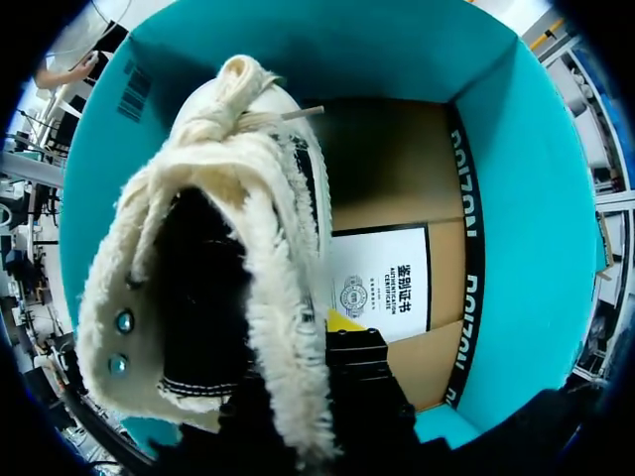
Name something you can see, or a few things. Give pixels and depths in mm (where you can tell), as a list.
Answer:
- shoe (197, 267)
- white card (382, 284): 182 mm
- shoebox wall (397, 49)

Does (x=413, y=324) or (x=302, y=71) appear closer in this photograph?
(x=302, y=71)

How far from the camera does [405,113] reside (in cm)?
18.2

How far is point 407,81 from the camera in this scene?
149 mm

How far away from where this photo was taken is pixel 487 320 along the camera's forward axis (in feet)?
0.473

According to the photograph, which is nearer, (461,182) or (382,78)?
(382,78)

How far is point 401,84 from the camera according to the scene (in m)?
0.155

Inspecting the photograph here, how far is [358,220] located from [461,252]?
0.119 meters

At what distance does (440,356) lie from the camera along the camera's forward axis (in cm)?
17.9

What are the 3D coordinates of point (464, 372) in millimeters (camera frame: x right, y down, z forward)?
(169, 158, 157)

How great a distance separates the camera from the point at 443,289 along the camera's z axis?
182 mm

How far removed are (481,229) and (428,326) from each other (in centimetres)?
11.3

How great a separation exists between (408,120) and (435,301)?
191 millimetres

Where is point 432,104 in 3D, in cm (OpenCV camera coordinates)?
(13.1, -15.3, 18.1)

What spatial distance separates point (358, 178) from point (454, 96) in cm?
15.6

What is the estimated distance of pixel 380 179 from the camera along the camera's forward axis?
18.2 cm

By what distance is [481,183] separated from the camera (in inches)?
6.07
